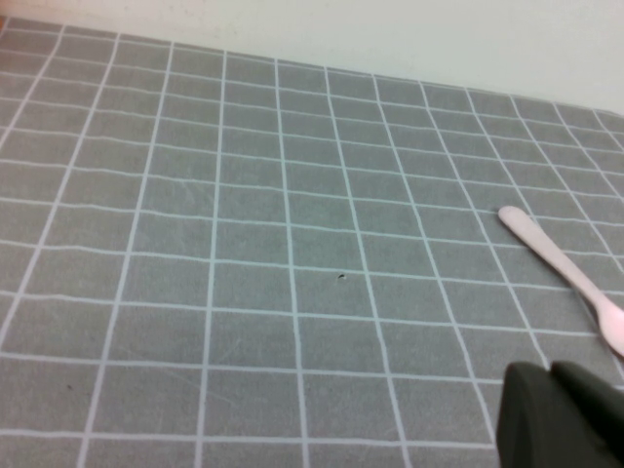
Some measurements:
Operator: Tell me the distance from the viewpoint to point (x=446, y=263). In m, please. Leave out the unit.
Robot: 0.394
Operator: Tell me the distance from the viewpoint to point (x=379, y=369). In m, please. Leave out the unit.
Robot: 0.321
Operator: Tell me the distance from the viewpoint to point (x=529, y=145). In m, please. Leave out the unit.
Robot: 0.535
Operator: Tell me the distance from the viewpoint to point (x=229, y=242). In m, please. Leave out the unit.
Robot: 0.367
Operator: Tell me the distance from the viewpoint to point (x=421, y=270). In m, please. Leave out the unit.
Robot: 0.385
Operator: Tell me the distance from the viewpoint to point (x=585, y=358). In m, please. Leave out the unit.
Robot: 0.358
